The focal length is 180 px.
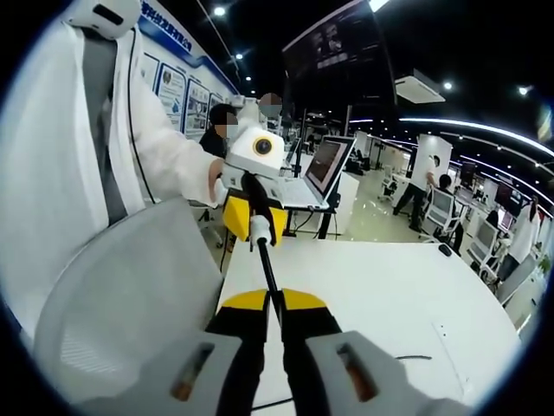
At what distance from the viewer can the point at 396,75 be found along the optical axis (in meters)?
1.70

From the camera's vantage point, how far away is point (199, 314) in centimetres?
31.0

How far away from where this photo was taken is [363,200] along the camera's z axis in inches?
148.81

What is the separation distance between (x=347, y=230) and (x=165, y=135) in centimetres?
246.9

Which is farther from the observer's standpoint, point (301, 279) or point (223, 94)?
point (223, 94)

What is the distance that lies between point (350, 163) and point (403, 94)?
325.2 cm

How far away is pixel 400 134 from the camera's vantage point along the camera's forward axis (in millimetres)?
4310

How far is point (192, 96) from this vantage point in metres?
2.08

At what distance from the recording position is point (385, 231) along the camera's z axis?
8.130 feet

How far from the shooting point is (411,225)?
2733 millimetres

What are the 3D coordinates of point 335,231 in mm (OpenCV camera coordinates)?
(745, 289, 2222)

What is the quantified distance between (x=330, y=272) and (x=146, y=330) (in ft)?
1.59

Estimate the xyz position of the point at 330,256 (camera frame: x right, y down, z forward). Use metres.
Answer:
(0.181, 0.159, 0.585)

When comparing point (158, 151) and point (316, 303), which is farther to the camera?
point (158, 151)

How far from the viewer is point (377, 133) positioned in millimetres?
4628

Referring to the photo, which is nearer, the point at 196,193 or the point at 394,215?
the point at 196,193

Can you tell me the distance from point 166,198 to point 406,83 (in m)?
3.25

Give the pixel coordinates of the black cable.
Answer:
[270, 277]
